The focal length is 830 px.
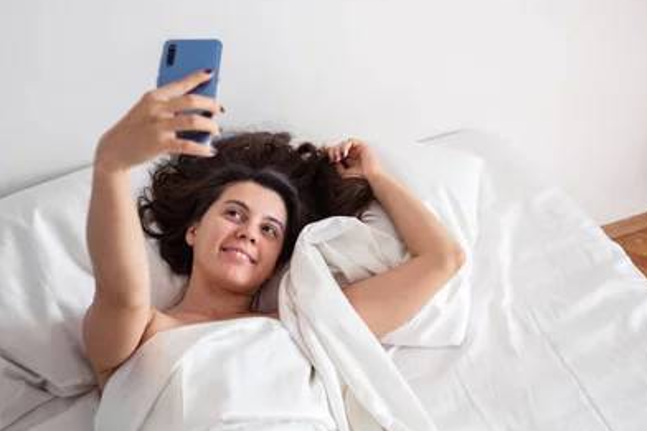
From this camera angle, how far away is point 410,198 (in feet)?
4.43

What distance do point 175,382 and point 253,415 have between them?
11 centimetres

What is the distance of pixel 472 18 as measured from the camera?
158cm

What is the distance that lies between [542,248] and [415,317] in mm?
291

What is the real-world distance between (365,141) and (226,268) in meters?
0.44

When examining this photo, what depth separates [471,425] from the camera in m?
1.18

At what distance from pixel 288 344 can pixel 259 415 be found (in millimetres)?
145

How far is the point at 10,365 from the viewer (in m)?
1.19

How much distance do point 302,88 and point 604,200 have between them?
90 centimetres

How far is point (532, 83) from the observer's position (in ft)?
5.65

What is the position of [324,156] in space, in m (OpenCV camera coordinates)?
(0.00, -0.10, 1.41)

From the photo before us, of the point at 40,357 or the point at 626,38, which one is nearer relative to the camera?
the point at 40,357

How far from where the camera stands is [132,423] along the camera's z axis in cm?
108

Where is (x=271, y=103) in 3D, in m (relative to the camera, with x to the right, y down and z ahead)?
(-0.09, -0.20, 1.51)

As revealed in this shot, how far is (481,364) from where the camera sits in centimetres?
126

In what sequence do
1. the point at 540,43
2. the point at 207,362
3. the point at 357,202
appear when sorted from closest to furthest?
the point at 207,362
the point at 357,202
the point at 540,43

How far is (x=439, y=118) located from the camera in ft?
5.52

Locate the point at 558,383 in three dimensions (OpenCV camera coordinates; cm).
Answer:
(34, 25, 121)

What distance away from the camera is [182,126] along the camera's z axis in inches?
33.4

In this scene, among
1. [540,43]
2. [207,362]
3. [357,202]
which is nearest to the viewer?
[207,362]

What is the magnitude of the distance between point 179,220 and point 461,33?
2.13 feet

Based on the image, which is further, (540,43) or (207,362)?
(540,43)

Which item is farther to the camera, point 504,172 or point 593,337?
point 504,172
